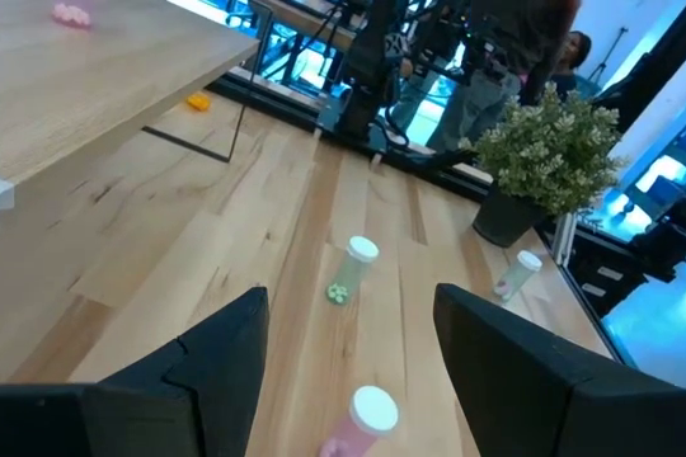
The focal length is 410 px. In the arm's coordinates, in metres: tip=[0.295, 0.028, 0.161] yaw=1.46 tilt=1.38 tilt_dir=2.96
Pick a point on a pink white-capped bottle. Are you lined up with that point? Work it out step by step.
Pink white-capped bottle: pixel (369, 420)
Where the gripper would land if lowered straight down: below the image
Error right in the image ~ 0.064 m
Error up in the image ~ 0.049 m
Image right, in the arm's axes = (cos(yaw), sin(yaw)) = (cos(1.46), sin(1.46)) = (0.111, 0.994)
Image up, in the arm's axes = (-sin(yaw), cos(yaw)) = (-0.994, 0.111)
Move = error right * image right + error up * image up = 0.064 * (0.111, 0.994) + 0.049 * (-0.994, 0.111) = (-0.042, 0.069) m
Target = tip + move = (0.295, 0.028) + (-0.042, 0.069) = (0.253, 0.097) m
Length of the move = sqrt((-0.042)**2 + 0.069**2) = 0.081 m
Lined up (within 0.02 m)? 0.081 >= 0.02, so no
